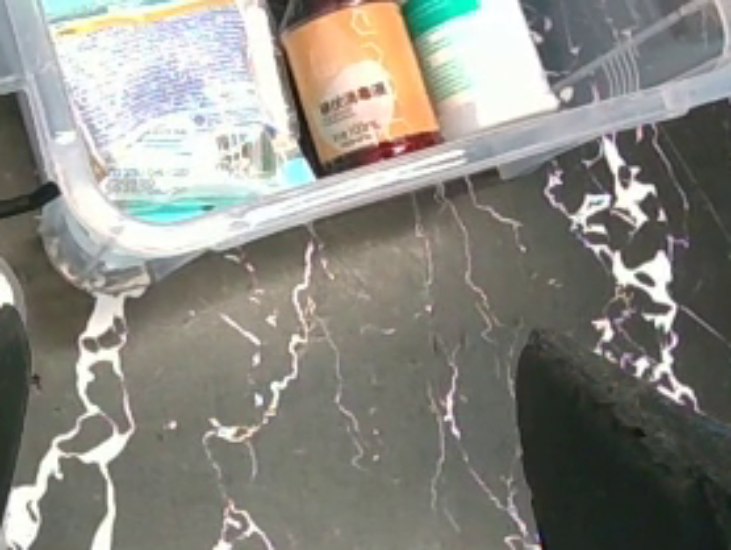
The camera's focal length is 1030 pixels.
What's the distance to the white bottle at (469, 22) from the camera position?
14.5 in
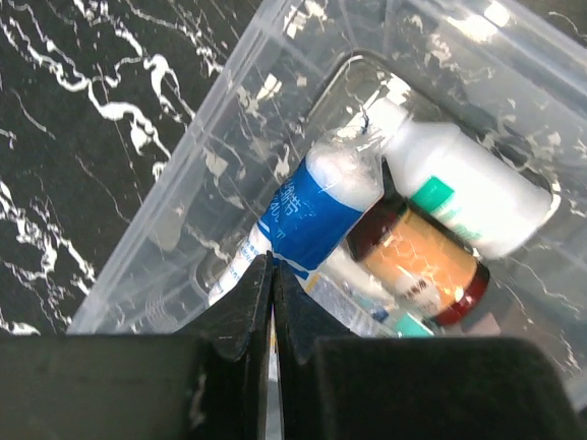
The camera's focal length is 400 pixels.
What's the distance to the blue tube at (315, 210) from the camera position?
5.4 in
